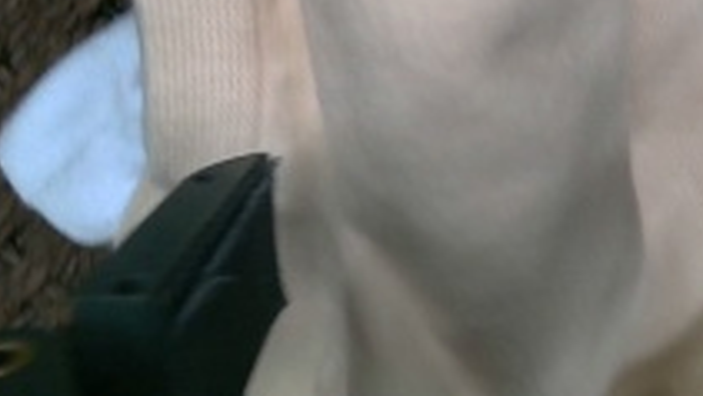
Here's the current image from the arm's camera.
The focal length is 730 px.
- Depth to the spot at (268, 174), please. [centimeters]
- Estimated at 9.2 centimeters.
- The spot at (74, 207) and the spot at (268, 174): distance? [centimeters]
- I'd say 7.0 centimeters.
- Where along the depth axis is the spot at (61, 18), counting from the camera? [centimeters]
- Maybe 15.8 centimeters.
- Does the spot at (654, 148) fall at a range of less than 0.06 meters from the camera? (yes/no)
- no
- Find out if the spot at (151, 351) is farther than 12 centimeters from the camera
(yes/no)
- no
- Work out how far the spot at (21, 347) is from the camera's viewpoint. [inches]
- Roughly 2.8 inches from the viewpoint.
